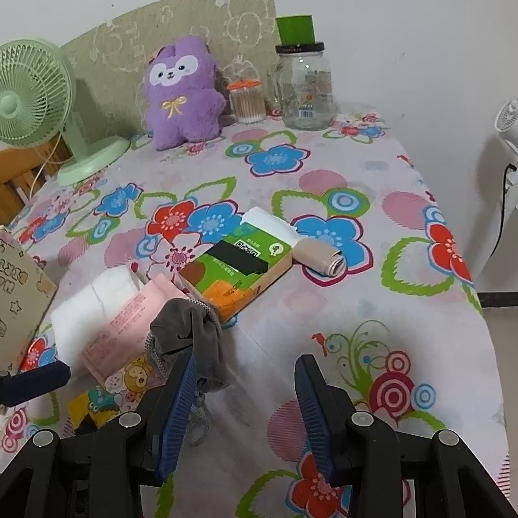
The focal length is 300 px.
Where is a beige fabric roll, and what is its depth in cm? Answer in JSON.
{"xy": [309, 252], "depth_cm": 21.6}
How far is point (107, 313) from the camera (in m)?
0.21
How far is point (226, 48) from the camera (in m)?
0.42
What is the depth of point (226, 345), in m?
0.20
